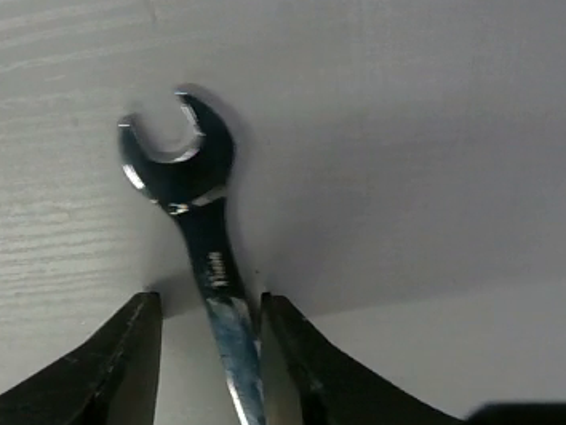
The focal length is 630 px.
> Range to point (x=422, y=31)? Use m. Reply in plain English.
Seen from the camera, point (x=422, y=31) lies at a depth of 0.124 m.
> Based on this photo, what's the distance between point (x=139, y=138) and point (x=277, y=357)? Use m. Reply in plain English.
In the real scene, point (x=139, y=138) and point (x=277, y=357) are separated by 0.053 m, point to point.
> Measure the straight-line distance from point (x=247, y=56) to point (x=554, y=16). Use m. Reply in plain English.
The distance separating point (x=247, y=56) and point (x=554, y=16) is roughly 0.058 m.
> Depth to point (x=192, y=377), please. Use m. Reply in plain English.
The image puts point (x=192, y=377) at a depth of 0.158 m.
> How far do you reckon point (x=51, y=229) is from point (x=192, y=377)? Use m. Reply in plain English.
A string stretched from point (x=51, y=229) to point (x=192, y=377) would measure 0.053 m.
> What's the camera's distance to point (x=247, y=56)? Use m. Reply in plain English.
Point (x=247, y=56) has a depth from the camera of 0.123 m.
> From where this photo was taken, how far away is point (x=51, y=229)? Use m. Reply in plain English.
From the lens, point (x=51, y=229) is about 0.137 m away.
